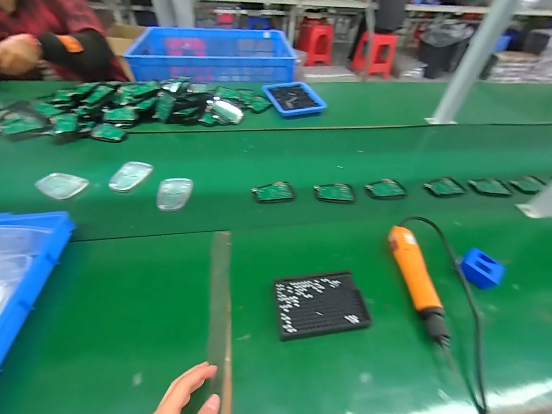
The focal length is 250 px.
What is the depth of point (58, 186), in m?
0.570
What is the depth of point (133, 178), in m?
0.606
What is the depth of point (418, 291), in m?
0.405
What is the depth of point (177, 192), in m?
0.562
